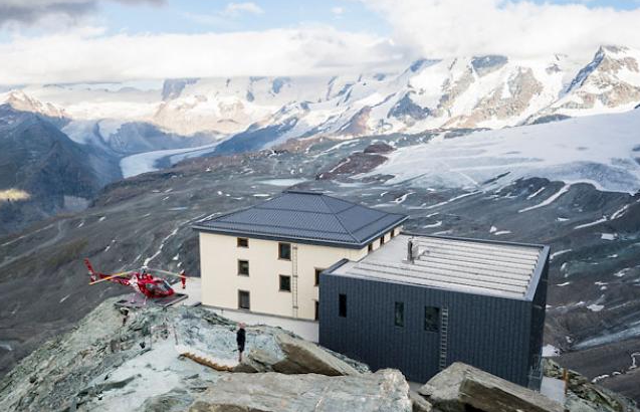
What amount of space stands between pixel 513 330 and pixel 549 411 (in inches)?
389

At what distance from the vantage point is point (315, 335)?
3049cm

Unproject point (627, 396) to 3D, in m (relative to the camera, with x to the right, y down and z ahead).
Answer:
(20.67, 12.81, 39.66)

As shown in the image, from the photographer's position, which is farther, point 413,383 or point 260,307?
point 260,307

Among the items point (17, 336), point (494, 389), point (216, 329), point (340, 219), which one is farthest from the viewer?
point (17, 336)

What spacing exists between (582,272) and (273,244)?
1945 inches

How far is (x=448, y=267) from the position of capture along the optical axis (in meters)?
29.9

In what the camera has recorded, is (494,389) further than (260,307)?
No

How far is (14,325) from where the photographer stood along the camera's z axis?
7501cm

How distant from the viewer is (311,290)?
32.2 meters

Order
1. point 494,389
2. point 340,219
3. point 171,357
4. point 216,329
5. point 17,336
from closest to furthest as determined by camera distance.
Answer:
point 494,389
point 171,357
point 216,329
point 340,219
point 17,336

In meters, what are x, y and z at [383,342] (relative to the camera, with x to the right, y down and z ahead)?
(2.89, 6.23, 26.94)

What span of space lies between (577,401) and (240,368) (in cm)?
1735

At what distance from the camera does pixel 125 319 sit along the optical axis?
1249 inches

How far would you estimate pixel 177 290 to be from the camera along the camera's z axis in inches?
1505

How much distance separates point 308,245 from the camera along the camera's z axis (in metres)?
31.9

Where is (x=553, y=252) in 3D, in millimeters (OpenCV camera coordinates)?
(30298, 6088, 76697)

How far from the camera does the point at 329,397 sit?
44.1 feet

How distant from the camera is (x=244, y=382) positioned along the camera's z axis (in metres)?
14.0

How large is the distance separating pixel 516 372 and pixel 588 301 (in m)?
41.4

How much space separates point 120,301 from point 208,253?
5762 mm

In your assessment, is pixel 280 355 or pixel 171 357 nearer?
pixel 280 355

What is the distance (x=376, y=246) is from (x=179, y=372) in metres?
16.8
